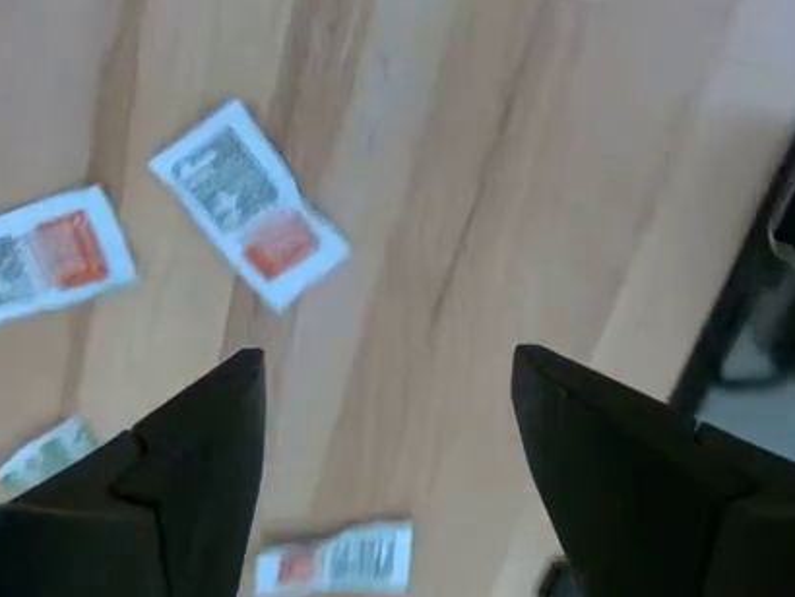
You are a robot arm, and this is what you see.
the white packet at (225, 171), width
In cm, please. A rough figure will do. approximately 3 cm
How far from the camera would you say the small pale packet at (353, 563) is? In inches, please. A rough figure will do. approximately 10 in
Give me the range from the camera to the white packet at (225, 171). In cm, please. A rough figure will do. approximately 18 cm
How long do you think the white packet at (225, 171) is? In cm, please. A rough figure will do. approximately 6 cm
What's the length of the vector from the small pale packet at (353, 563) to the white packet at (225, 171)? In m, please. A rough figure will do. approximately 0.17 m
